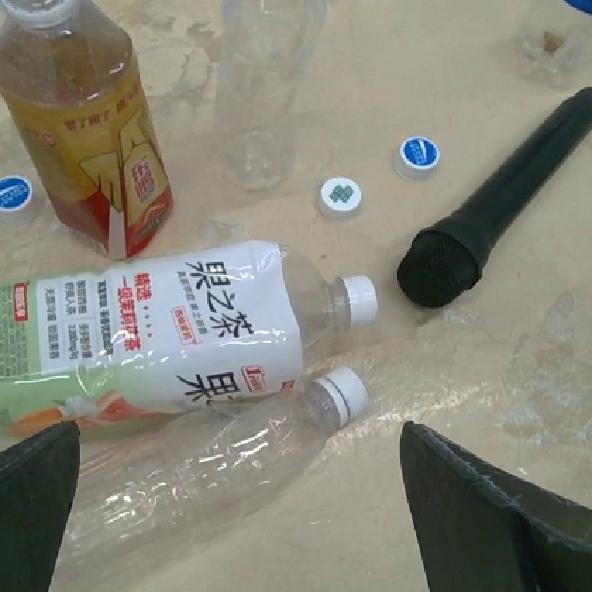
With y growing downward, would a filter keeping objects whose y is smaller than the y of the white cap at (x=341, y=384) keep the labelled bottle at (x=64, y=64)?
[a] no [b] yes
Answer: b
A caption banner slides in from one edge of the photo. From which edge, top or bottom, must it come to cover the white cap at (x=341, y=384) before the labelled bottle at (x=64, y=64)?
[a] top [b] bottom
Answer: b
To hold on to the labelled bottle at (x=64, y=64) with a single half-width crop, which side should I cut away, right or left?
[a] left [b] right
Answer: b
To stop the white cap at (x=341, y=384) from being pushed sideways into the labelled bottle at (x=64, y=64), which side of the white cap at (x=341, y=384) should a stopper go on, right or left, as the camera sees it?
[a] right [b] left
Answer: b
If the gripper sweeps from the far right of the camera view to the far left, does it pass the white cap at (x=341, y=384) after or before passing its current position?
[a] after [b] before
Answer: b
